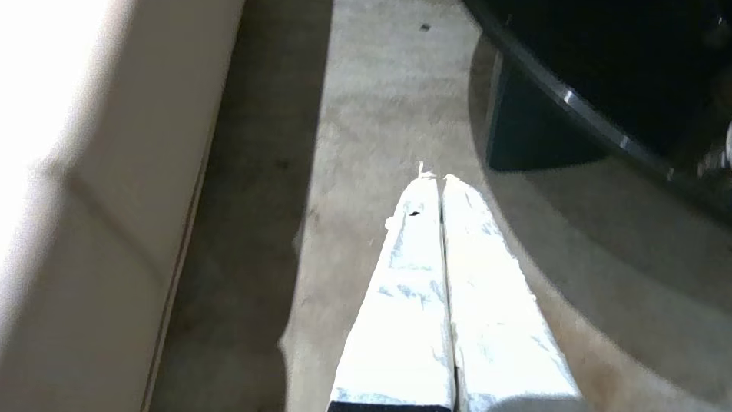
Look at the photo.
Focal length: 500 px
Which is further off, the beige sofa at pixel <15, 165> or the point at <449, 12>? point at <449, 12>
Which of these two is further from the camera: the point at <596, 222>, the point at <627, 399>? point at <596, 222>
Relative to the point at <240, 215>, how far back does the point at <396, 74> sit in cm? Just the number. 15.3
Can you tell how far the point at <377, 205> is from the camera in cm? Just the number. 78.6
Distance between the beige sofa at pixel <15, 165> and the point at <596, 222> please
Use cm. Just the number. 75.3
